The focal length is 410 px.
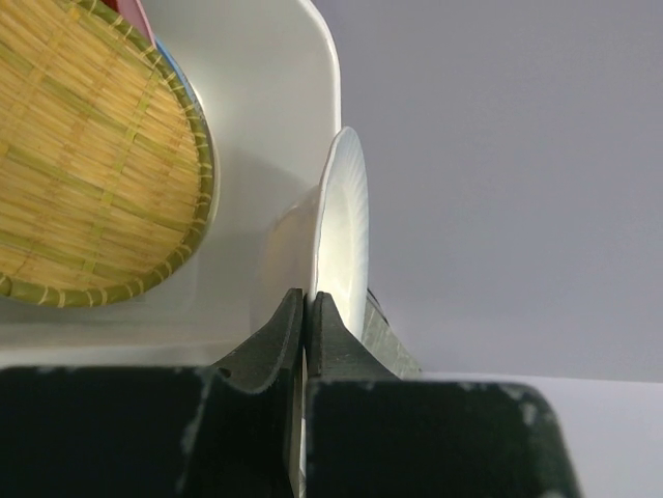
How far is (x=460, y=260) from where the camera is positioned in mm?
648

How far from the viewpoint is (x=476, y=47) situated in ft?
1.180

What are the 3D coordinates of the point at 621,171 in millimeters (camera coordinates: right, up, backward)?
(316, 87, -435)

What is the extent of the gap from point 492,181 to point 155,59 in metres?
0.388

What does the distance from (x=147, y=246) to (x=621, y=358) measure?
0.897 m

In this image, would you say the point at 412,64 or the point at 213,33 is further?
the point at 412,64

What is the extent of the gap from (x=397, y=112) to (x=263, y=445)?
429mm

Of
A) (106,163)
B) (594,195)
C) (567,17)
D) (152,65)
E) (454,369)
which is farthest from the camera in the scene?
(454,369)

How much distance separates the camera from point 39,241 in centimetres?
20.2

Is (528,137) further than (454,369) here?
No

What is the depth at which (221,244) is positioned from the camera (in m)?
0.385

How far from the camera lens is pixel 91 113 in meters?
0.234

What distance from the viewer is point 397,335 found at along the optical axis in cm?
94.0

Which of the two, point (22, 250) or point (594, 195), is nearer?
point (22, 250)

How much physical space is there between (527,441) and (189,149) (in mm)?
291

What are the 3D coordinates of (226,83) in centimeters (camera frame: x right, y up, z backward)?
(-10.0, 16.3, -39.1)

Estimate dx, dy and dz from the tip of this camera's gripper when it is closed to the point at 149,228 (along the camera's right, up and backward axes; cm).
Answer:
(-10.7, 3.2, -10.5)

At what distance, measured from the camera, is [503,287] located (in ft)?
2.244

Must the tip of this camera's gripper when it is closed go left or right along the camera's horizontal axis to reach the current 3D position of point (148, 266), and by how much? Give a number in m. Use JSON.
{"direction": "left", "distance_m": 0.105}

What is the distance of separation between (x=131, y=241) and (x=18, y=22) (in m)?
0.121

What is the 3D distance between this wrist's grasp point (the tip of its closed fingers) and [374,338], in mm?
683

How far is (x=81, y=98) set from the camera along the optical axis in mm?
229

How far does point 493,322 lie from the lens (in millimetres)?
789

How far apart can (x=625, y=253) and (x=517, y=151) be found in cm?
24.2

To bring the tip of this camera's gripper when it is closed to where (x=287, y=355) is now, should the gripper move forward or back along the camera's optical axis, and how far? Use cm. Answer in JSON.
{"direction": "back", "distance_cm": 6.3}

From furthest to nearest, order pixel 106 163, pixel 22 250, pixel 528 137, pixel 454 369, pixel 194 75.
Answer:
pixel 454 369
pixel 528 137
pixel 194 75
pixel 106 163
pixel 22 250

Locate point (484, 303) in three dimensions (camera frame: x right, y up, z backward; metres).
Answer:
(0.283, -0.095, -0.742)
